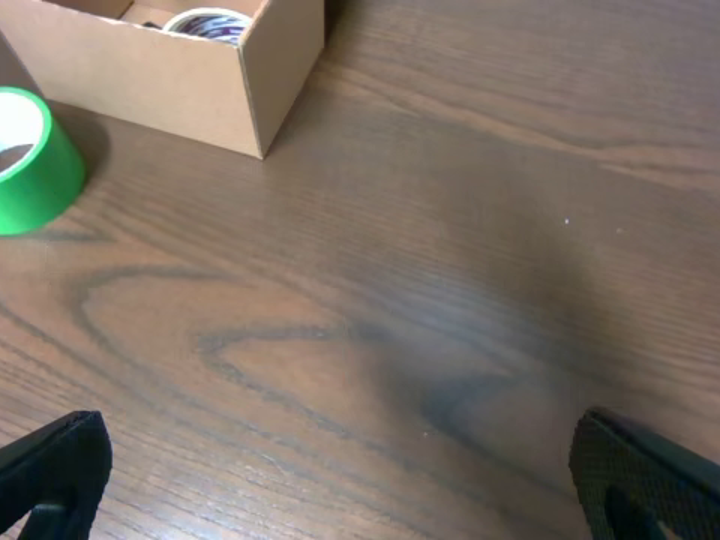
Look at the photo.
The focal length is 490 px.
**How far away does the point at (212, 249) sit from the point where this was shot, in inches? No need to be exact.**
13 in.

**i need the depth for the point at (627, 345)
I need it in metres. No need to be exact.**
0.30 m.

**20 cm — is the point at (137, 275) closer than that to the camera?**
Nope.

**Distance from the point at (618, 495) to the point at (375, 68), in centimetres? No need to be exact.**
38 cm.

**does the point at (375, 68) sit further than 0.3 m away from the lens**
Yep.

